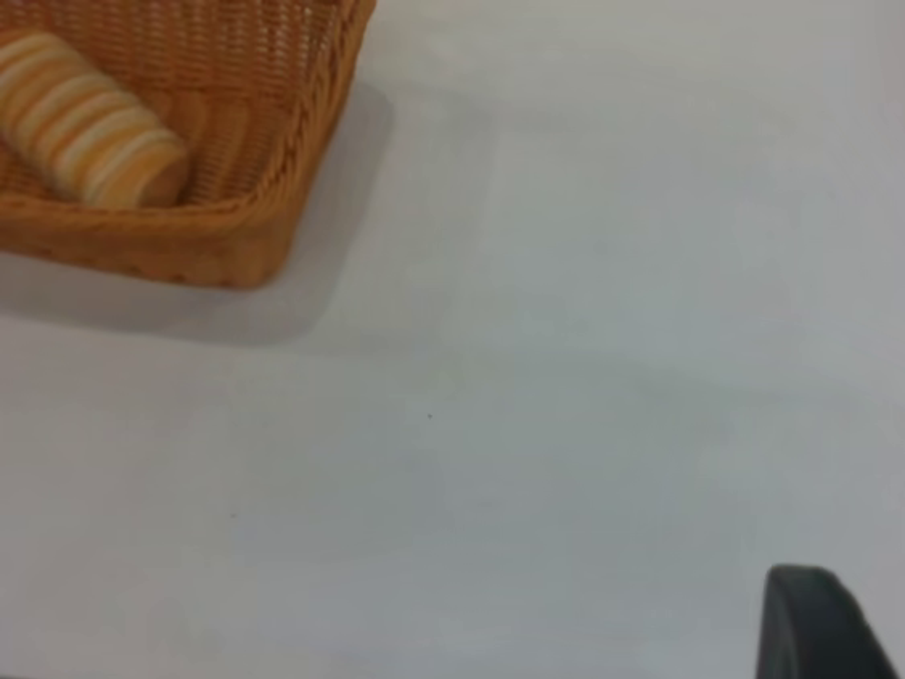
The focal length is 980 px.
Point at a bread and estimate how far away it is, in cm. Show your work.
Position in the image: (90, 137)
Endpoints: (43, 175), (115, 82)
Apparent size = sqrt((115 - 43)**2 + (175 - 82)**2) = 118 px
Actual size ~ 6.4 cm
Depth = focal length * actual size / apparent size = 980 * 6.4 / 118 = 53.2 cm
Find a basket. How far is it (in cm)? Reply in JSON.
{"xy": [248, 79], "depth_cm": 58.1}
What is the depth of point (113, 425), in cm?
47.4
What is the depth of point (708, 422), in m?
0.494
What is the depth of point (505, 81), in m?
0.616
